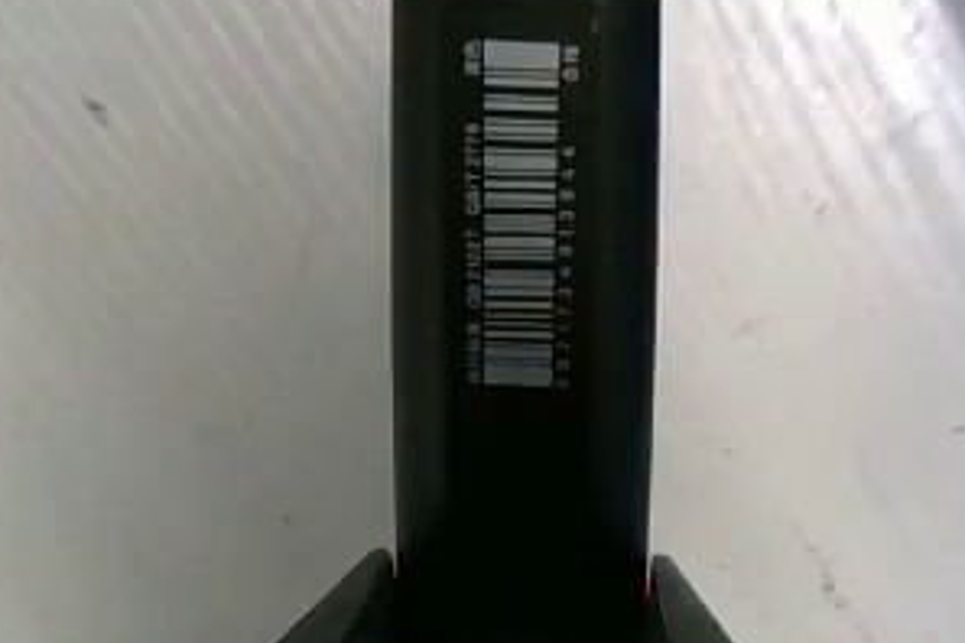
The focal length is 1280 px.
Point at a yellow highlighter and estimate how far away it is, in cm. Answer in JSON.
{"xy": [527, 66], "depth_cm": 11.4}
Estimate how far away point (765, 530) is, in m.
0.20
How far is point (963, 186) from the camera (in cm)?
18.8
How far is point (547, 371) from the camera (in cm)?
12.3
